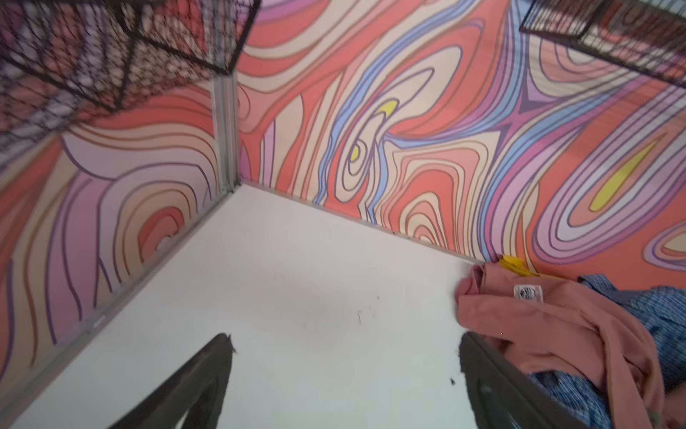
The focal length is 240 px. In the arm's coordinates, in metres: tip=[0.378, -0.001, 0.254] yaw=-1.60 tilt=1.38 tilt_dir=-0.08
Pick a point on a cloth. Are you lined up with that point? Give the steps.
Cloth: at (575, 334)
Where the gripper would land if lowered straight down: below the picture
Error right in the picture ≈ 0.357 m
Error up in the picture ≈ 0.108 m
Picture right, in the arm's axes = (cos(yaw), sin(yaw)) = (cos(-1.60), sin(-1.60)) = (-0.029, -1.000)
Picture up, in the arm's axes = (-sin(yaw), cos(yaw)) = (1.000, -0.029)
Move = error right × picture right + error up × picture up = 0.357 × (-0.029, -1.000) + 0.108 × (1.000, -0.029) = (0.098, -0.360) m
Goal = tip + move = (0.378, -0.001) + (0.098, -0.360) = (0.476, -0.361) m
Length of the move = √(0.098² + (-0.360)²) = 0.373 m
Lined up (within 0.02 m)? 0.373 ≥ 0.02, so no
